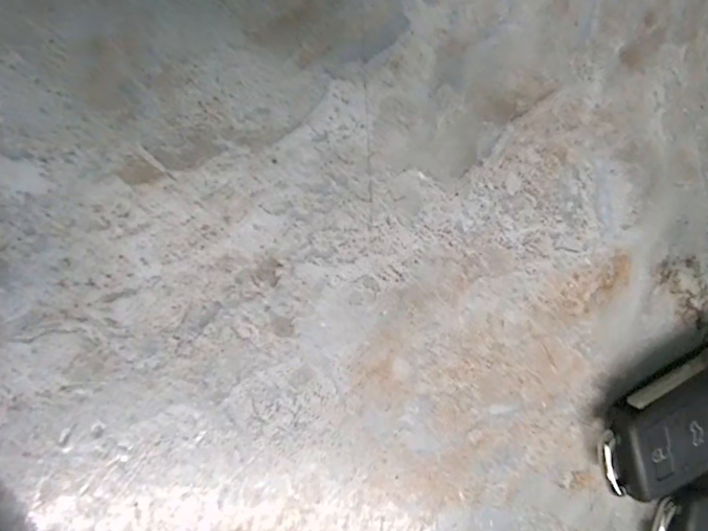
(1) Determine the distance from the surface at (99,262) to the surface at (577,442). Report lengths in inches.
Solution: around 5.6 in
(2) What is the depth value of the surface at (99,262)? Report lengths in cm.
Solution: around 15.2 cm
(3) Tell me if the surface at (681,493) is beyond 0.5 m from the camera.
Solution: no
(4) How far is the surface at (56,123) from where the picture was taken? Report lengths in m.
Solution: around 0.144 m
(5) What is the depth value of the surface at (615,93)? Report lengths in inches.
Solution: around 7.3 in
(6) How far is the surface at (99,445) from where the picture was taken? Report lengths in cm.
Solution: around 16.0 cm
